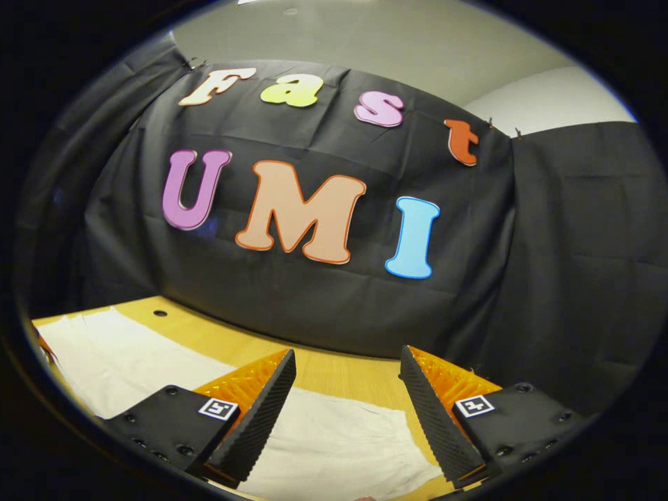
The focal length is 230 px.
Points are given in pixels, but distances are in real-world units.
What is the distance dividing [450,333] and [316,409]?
60.9cm

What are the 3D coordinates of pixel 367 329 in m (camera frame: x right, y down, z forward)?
(0.110, 0.298, 0.691)

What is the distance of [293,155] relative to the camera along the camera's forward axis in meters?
0.636

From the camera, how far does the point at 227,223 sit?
0.652 m

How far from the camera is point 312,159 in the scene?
0.641m

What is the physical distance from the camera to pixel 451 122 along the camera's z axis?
27.94 inches

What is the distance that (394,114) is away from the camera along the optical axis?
673 mm

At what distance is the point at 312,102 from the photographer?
63.3 cm

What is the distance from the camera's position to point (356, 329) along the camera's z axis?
0.692 m

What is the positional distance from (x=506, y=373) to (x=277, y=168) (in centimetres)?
117.6

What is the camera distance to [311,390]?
446 mm

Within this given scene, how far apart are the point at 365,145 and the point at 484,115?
1589 millimetres

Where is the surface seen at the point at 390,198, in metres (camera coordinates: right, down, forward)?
(0.181, -0.191, 0.683)

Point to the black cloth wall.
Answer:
(570, 264)

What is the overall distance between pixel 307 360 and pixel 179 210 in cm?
70.2
